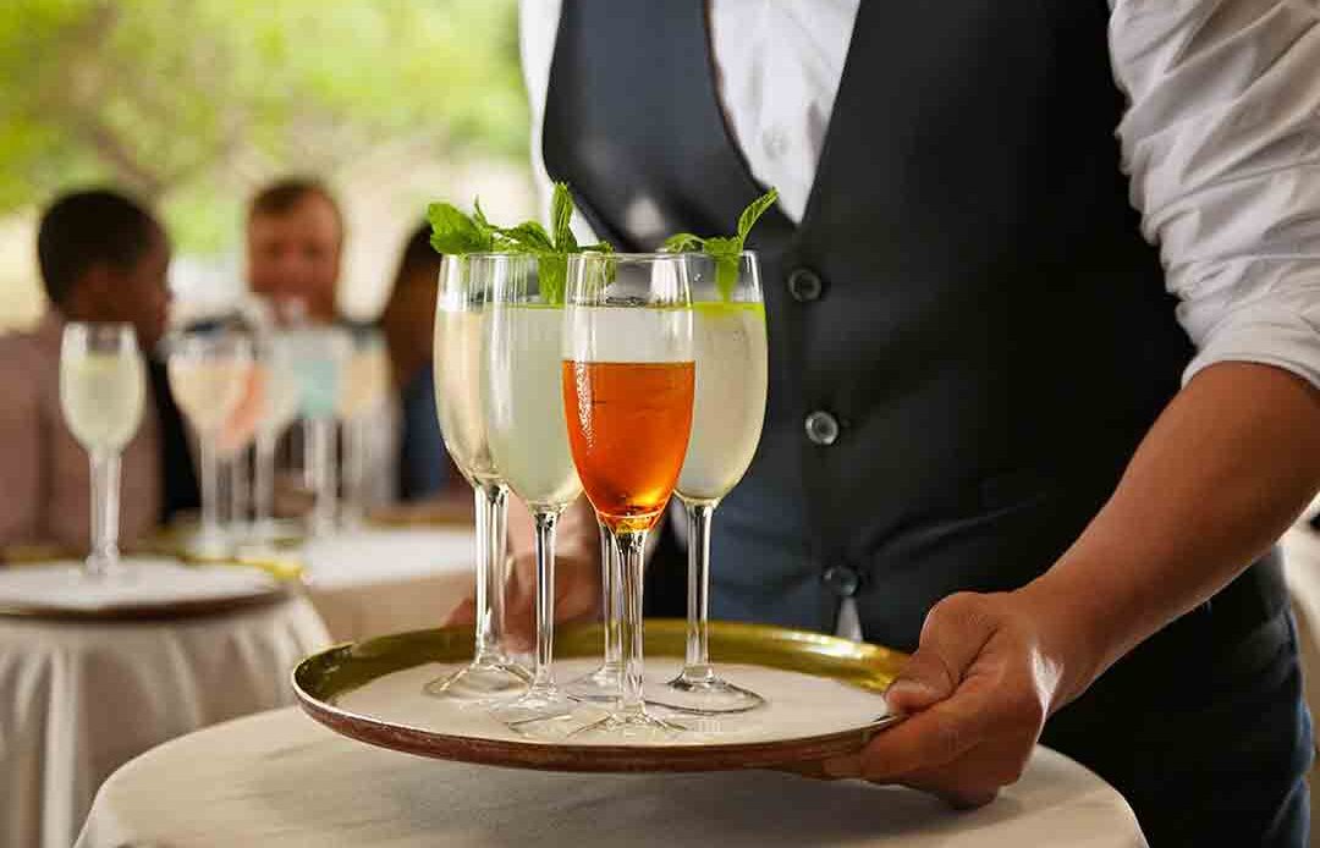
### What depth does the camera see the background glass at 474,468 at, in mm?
Somewhere near 1411mm.

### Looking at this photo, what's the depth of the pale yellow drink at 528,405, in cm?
133cm from the camera.

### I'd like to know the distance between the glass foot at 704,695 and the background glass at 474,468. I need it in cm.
Around 17cm.

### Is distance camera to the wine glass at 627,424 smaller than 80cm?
No

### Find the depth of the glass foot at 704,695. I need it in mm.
The camera is 1367mm from the glass foot at 704,695.

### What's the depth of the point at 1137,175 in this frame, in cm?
Somewhere near 156cm.

